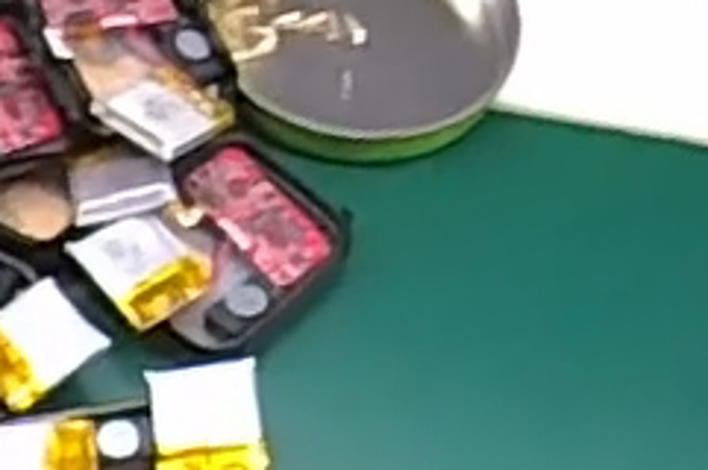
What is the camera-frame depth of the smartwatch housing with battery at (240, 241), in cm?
33.2
